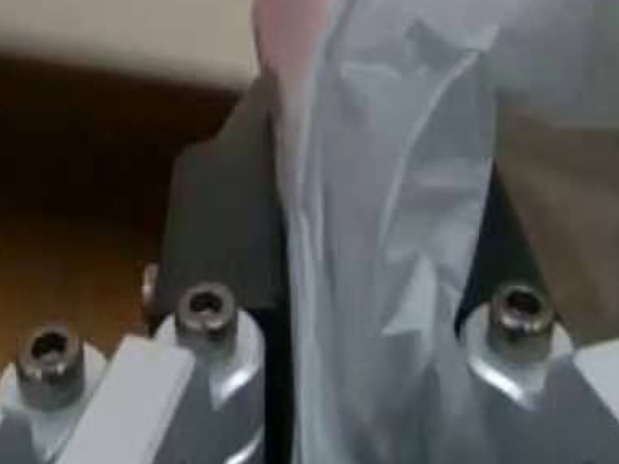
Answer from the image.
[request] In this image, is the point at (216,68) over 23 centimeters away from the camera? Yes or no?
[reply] yes
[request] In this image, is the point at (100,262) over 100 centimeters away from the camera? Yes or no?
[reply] no
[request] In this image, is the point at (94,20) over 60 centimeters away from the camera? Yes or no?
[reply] no
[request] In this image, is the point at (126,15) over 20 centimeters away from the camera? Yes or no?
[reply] yes
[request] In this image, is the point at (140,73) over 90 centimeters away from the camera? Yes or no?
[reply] no
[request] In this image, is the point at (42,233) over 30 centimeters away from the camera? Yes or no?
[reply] yes
